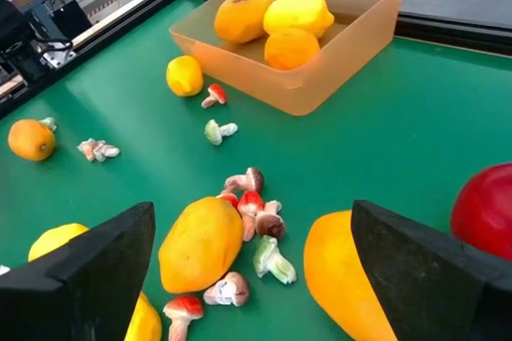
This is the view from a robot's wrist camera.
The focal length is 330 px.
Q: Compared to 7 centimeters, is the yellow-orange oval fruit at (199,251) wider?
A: no
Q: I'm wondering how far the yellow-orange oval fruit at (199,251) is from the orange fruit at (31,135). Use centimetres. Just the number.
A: 34.9
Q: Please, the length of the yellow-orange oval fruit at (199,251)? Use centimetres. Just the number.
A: 7.8
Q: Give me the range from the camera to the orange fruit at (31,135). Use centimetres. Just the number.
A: 45.2
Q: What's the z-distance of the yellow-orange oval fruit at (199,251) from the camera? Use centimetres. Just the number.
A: 23.3
